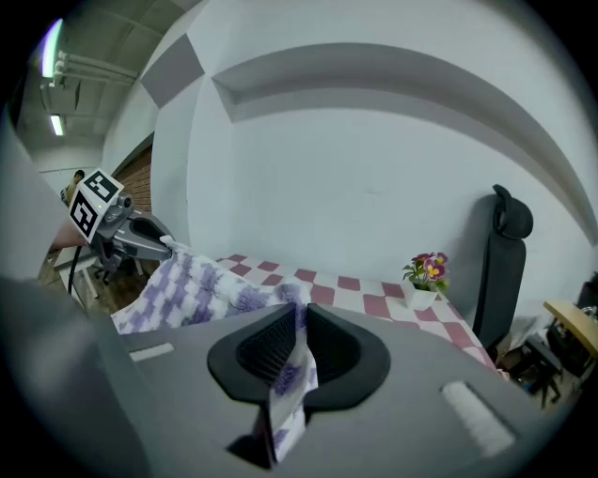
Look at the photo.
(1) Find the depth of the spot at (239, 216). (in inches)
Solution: About 22.6 inches.
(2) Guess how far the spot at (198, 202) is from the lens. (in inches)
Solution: About 17.8 inches from the camera.
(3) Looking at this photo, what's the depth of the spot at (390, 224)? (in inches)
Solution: 16.4 inches.
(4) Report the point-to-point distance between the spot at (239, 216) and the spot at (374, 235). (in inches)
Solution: approx 20.9 inches
